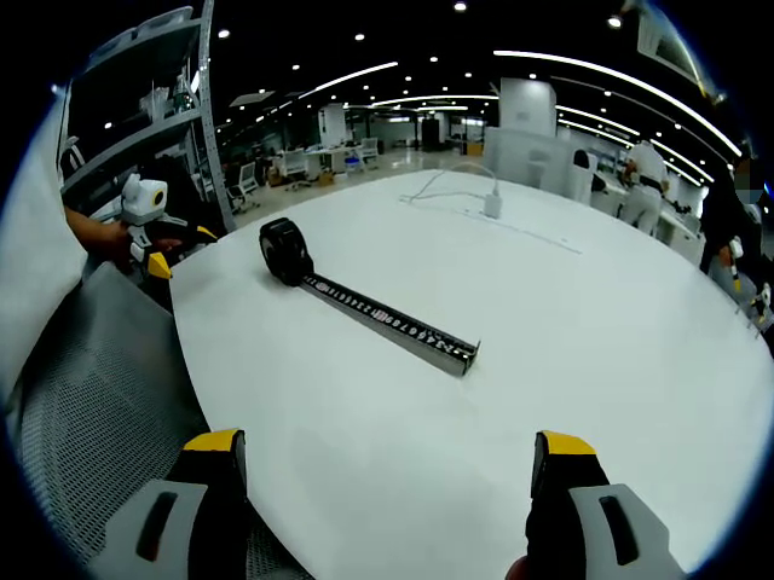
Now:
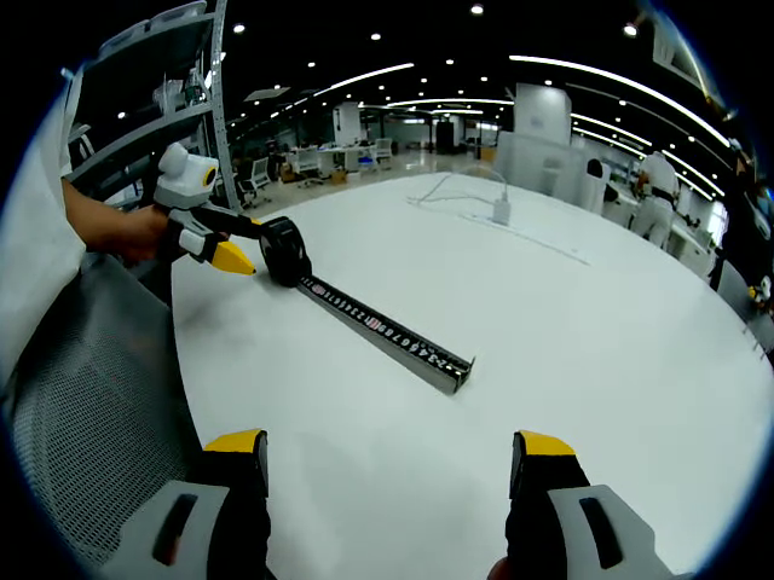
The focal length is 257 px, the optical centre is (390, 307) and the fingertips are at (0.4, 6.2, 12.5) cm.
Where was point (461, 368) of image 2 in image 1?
[468, 351]
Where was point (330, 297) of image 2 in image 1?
[335, 294]
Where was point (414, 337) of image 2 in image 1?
[420, 326]
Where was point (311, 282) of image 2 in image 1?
[314, 280]
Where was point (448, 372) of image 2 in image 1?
[455, 356]
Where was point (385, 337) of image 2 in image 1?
[392, 328]
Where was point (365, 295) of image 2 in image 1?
[368, 289]
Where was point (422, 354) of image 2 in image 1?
[430, 341]
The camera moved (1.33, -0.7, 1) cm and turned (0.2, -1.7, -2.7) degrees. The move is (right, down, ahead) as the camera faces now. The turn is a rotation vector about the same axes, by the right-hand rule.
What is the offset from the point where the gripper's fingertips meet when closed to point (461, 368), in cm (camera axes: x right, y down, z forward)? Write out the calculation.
Same point in image 1: (468, 351)
Lens distortion: small
Corrected for the turn = (468, 351) rotated by (-0.2, 1.7, 2.7) degrees = (474, 356)
Disparity in x = 474 - 461 = 13 px
Pixels from centre = 474 - 390 = 84 px
Depth = (focal length * move right - pixels from centre * move ahead) / disparity = (257 * 1.33 - 84 * 1) / 13 = (341.81 - 84) / 13 = 257.81 / 13 = 19.8 cm
Right of the camera: about 5.8 cm
Down from the camera: about 4.9 cm
Offset = (right, down, depth) - fingertips = (5.8, 4.9, 19.8) - (0.4, 6.2, 12.5) = (5.4, -1.3, 7.3) cm
Would closing now pinch that exact spot? no
